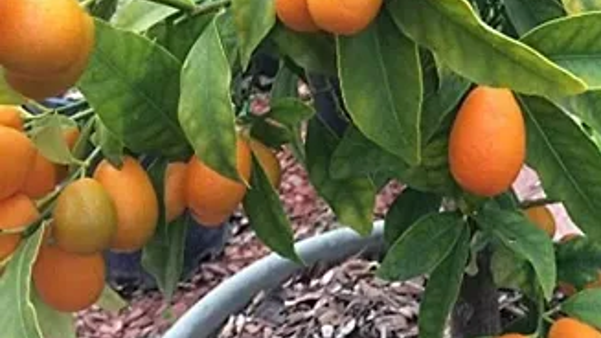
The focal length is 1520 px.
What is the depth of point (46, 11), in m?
0.54
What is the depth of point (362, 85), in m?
0.59
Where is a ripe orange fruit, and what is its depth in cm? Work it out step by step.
Location: (487, 142)
Opposite edges: (480, 195), (493, 89)
Apparent span = sqrt((493 - 480)**2 + (195 - 89)**2) = 107 px
Actual span ~ 4.4 cm
Distance = focal length * actual span / apparent span = 1520 * 4.4 / 107 = 62.5 cm
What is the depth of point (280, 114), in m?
0.73
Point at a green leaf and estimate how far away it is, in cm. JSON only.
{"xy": [473, 43], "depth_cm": 54.6}
